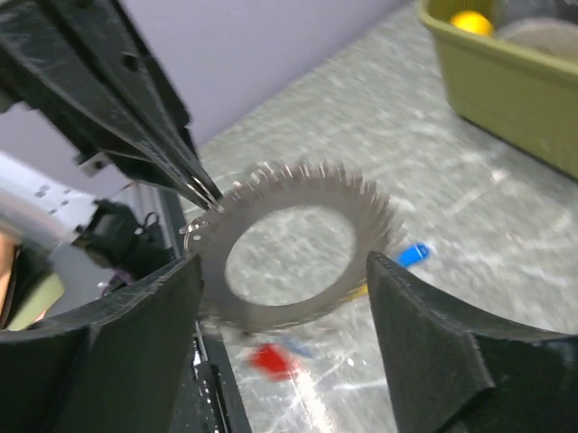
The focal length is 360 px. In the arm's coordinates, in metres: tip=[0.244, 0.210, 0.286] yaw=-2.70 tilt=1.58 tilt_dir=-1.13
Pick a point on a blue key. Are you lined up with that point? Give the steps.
Blue key: at (414, 255)
Where the gripper would land if lowered straight down: (408, 405)
Error right in the picture ≈ 0.039 m
Error up in the picture ≈ 0.158 m
Picture right, in the arm's axes = (cos(yaw), sin(yaw)) = (cos(-2.70), sin(-2.70)) = (-0.904, -0.427)
Picture up, in the arm's axes = (-sin(yaw), cos(yaw)) = (0.427, -0.904)
Move = error right × picture right + error up × picture up = 0.039 × (-0.904, -0.427) + 0.158 × (0.427, -0.904) = (0.032, -0.159) m
Goal = tip + move = (0.244, 0.210) + (0.032, -0.159) = (0.276, 0.051) m
Length of the move = √(0.032² + (-0.159)²) = 0.162 m
Lined up (within 0.02 m)? 0.162 ≥ 0.02, so no
